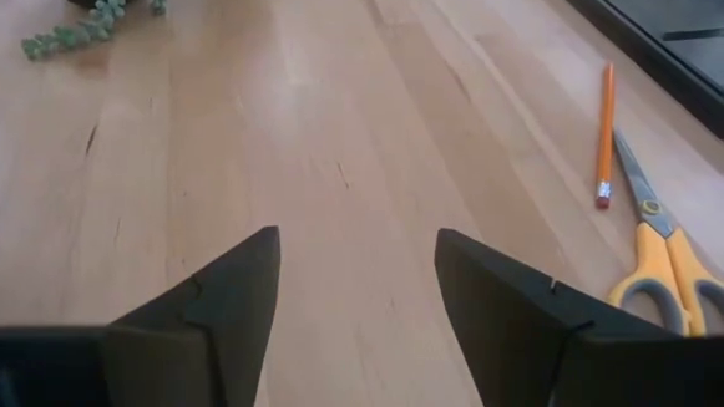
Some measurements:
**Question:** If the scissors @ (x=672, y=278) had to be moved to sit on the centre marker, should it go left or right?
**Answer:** Left.

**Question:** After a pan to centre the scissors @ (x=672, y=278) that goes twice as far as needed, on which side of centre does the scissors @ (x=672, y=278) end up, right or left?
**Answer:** Left.

